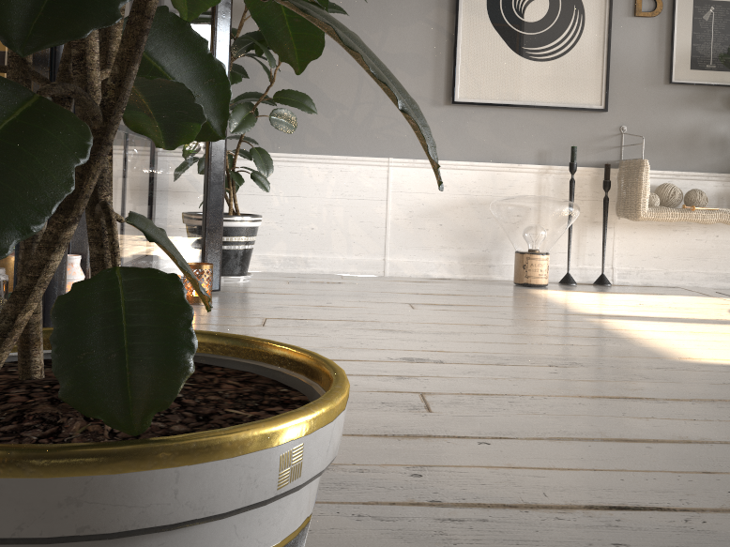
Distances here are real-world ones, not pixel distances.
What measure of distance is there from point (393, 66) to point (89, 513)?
12.8 ft

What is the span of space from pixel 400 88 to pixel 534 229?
3425 mm

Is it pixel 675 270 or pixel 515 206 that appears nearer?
pixel 515 206

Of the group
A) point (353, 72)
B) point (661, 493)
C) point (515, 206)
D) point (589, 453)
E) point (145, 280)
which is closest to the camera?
point (145, 280)

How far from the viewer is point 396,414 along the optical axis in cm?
163

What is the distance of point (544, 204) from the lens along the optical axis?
3.80m

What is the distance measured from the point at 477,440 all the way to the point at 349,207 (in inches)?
110

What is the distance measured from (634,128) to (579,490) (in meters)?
3.36

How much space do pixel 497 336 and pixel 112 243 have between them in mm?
2162

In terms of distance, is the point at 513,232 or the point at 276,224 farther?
the point at 276,224

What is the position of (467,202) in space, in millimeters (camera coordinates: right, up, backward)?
(526, 365, -4237)

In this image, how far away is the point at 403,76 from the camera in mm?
4150

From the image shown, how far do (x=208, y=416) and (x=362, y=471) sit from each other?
0.76 m

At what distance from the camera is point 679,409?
5.79ft

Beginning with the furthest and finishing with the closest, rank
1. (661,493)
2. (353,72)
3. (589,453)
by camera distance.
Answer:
1. (353,72)
2. (589,453)
3. (661,493)

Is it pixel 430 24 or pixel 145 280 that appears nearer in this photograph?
pixel 145 280

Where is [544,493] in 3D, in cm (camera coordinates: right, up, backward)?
(26, -32, -124)

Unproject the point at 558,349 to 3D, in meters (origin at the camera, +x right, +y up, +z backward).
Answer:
(0.55, -0.21, -2.39)

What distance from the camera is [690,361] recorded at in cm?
230

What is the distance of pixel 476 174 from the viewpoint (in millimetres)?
4225

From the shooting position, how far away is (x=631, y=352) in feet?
7.84

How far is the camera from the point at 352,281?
3890mm

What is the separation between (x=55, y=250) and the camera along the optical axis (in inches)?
19.5
